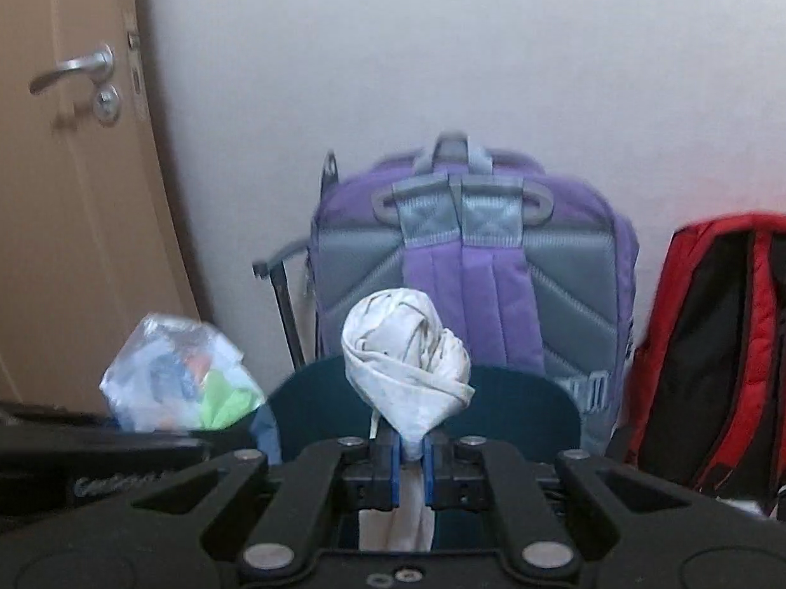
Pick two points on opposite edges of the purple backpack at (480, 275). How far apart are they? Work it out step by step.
Physical size ≈ 31.2 cm
Edges: (313, 217), (630, 328)
Size in the image = √((630 - 313)² + (328 - 217)²) = 336 px
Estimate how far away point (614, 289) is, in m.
0.381
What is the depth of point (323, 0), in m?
0.494
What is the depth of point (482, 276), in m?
0.381
